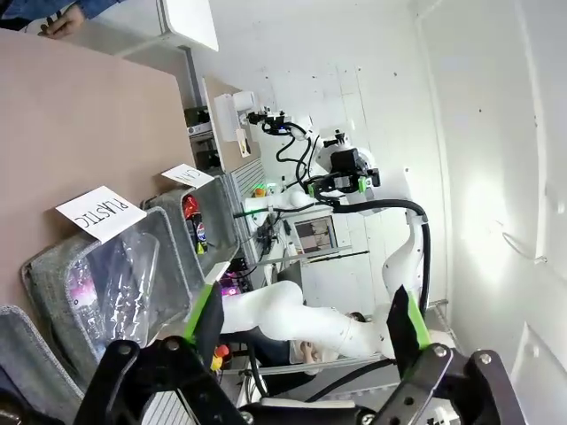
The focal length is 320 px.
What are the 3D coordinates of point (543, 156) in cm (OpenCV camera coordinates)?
(164.6, -38.6, 153.5)

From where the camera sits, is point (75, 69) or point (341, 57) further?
point (341, 57)

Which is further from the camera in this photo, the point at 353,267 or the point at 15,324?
the point at 353,267

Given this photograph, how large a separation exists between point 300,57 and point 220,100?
5.442 feet

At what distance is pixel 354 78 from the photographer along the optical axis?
3.047m

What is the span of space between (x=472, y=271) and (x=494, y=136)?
4.831ft

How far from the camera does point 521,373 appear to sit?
1953 mm

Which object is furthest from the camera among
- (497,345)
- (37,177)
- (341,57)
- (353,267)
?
(353,267)

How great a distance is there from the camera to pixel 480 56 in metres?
1.953

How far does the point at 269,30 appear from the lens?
9.665ft

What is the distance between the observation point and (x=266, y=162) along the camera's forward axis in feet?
10.324

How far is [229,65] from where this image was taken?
3096mm

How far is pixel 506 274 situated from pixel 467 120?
54.99 inches

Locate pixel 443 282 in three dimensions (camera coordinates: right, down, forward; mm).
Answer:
(2012, 817, 3659)

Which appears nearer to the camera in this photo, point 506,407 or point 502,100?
point 506,407

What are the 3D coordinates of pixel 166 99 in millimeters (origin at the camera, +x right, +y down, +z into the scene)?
(-335, -337, 839)

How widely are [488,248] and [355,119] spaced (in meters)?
1.838

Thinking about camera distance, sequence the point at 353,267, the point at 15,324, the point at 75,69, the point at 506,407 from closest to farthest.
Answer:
1. the point at 506,407
2. the point at 15,324
3. the point at 75,69
4. the point at 353,267

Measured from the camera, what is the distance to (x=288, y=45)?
2.993 metres

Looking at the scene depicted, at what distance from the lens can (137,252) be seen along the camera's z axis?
57.0 cm

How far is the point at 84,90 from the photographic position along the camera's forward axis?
0.489 meters

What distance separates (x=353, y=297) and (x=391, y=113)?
2.153 metres

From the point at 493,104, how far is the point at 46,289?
2706 millimetres
